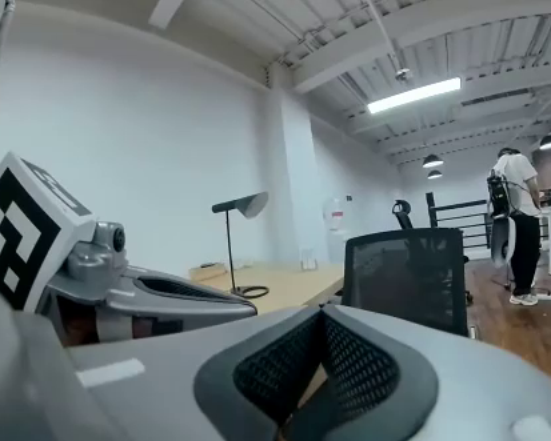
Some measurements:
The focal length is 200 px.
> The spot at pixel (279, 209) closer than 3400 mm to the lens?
Yes.
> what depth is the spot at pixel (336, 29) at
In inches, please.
Approximately 59.5 in.
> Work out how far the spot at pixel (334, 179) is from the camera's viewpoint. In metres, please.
Approximately 3.037 m.
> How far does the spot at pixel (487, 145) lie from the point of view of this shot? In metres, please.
Approximately 2.738 m.
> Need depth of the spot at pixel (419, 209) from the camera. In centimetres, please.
Approximately 403.1 cm.
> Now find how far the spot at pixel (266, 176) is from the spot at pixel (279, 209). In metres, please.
Approximately 0.376 m.
